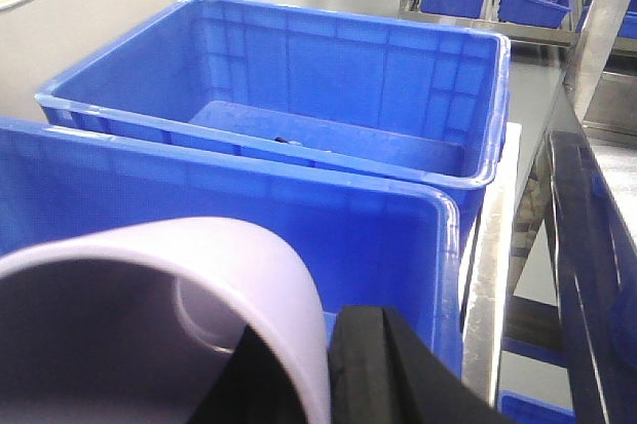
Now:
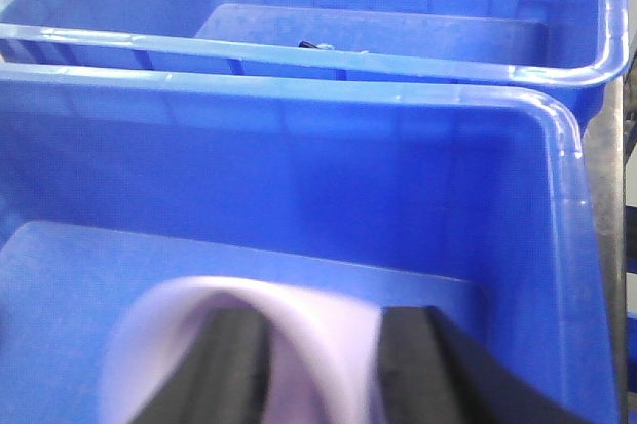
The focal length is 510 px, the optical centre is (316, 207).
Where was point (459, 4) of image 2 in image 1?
[401, 125]
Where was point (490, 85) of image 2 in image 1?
[409, 182]
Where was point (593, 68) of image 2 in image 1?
[474, 178]
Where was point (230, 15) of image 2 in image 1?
[220, 110]
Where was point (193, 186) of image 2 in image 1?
hidden
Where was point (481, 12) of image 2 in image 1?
[416, 133]
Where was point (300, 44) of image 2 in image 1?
[276, 139]
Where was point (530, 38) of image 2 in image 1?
[451, 156]
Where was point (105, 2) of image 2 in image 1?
[128, 90]
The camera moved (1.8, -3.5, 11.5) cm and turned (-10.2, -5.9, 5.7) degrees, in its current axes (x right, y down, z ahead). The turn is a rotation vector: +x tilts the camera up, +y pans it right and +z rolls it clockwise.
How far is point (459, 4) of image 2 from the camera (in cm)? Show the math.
In image 1: (401, 125)
Lens distortion: small
Corrected for the turn = (401, 125) rotated by (10.2, 5.9, -5.7) degrees = (448, 14)
Disparity in x = 448 - 459 = -11 px
Pixels from centre = 448 - 316 = 132 px
Depth = (focal length * move right - pixels from centre * move ahead) / disparity = (510 * 1.8 - 132 * 11.5) / (-11) = (918 - 1518) / (-11) = -600 / (-11) = 54.5 cm
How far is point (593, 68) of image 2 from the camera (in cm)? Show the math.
In image 1: (474, 178)
Lens distortion: small
Corrected for the turn = (474, 178) rotated by (10.2, 5.9, -5.7) degrees = (531, 62)
Disparity in x = 531 - 593 = -62 px
Pixels from centre = 531 - 316 = 215 px
Depth = (focal length * move right - pixels from centre * move ahead) / disparity = (510 * 1.8 - 215 * 11.5) / (-62) = (918 - 2472.5) / (-62) = -1554.5 / (-62) = 25.1 cm
